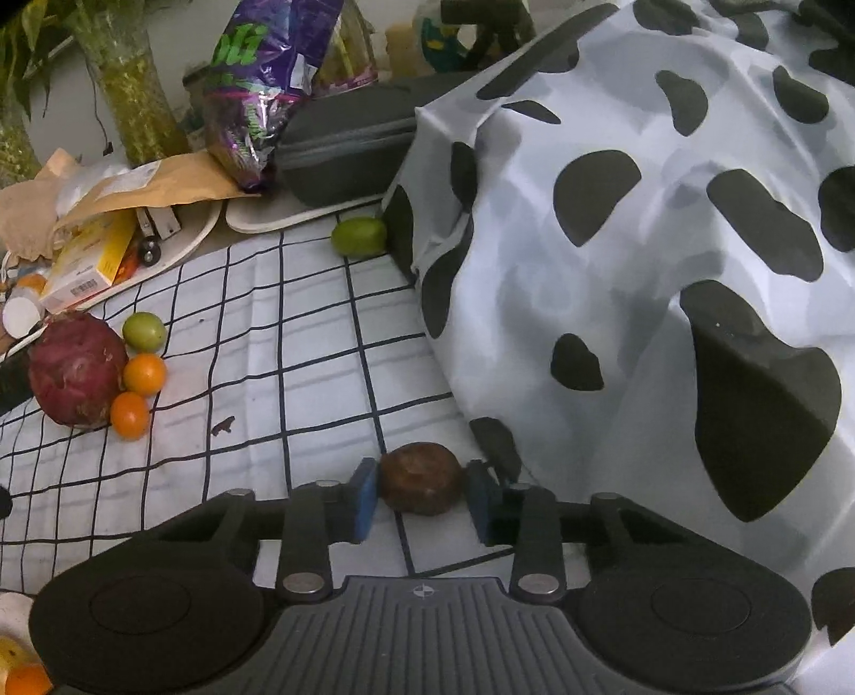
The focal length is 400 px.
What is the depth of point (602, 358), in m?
0.148
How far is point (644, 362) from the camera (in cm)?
12.8
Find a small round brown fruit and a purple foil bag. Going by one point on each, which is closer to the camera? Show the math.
Small round brown fruit: at (420, 476), depth: about 13.5 cm
Purple foil bag: at (271, 49), depth: about 23.9 cm
Comparison: 13.5 < 23.9
Closer to the camera: small round brown fruit
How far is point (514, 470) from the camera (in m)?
0.165
